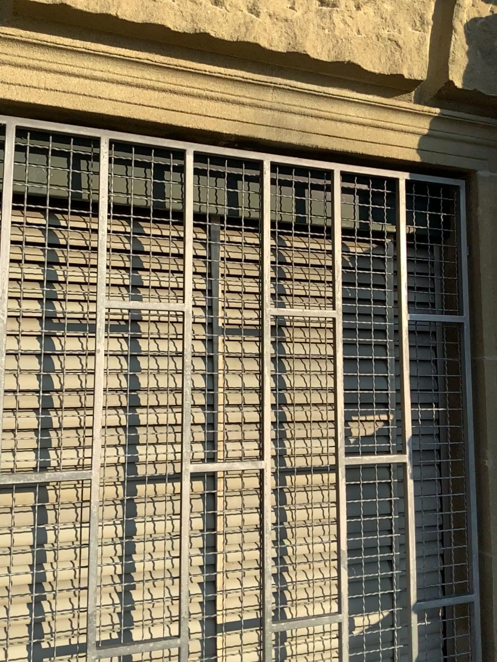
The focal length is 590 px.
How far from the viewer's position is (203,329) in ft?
4.86

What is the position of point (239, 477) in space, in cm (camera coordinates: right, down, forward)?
(-2, 36, 148)

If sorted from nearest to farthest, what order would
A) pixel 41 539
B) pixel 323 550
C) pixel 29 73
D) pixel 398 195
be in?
pixel 29 73
pixel 41 539
pixel 323 550
pixel 398 195

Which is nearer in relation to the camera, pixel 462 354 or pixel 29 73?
pixel 29 73

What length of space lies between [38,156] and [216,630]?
46.4 inches

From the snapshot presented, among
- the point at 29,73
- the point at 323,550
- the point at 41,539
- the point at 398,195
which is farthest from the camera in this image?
the point at 398,195

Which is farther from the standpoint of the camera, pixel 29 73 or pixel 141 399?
pixel 141 399

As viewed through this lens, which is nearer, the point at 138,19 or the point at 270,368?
the point at 138,19

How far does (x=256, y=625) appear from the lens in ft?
4.82

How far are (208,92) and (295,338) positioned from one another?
2.08 feet

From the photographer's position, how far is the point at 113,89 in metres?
1.28

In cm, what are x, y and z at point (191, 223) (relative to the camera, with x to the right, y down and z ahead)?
(-14, -27, 146)

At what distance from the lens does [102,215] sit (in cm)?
137

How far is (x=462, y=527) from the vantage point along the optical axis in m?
1.60

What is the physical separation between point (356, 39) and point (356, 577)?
1363mm

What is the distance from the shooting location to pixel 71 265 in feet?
4.51

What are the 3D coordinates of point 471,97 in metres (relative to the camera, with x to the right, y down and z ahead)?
(0.60, -0.63, 1.58)

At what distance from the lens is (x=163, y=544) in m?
1.40

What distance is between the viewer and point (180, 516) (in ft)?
4.65

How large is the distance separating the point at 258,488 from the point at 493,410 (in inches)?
25.3

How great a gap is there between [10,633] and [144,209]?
3.22 feet

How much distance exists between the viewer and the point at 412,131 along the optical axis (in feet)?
5.07

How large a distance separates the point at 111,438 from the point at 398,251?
0.89 meters
